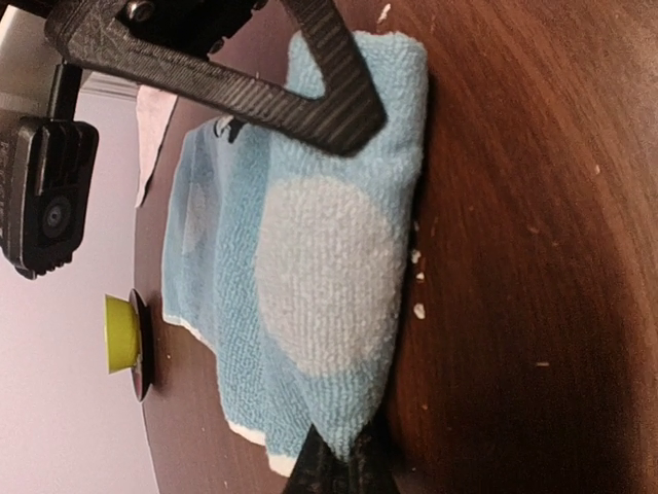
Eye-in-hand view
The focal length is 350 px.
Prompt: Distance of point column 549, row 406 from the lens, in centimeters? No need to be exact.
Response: Close to 6 centimeters.

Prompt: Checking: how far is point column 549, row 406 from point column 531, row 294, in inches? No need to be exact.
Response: 1 inch or so.

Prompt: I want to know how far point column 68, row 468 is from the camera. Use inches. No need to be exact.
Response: Somewhere near 15 inches.

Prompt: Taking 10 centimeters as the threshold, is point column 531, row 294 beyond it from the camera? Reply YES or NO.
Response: NO

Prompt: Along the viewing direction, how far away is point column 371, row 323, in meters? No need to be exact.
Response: About 0.08 meters from the camera.

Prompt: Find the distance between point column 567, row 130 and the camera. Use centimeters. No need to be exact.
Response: Looks like 6 centimeters.

